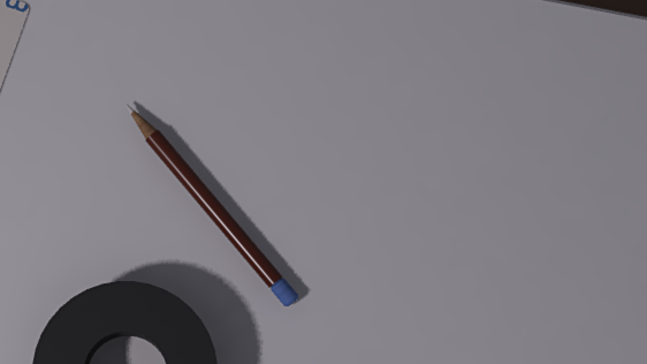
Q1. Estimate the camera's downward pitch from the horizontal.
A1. 78 degrees

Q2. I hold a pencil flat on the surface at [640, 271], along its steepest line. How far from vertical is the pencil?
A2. 90 degrees

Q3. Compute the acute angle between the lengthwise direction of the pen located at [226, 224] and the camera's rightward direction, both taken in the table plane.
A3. 50 degrees

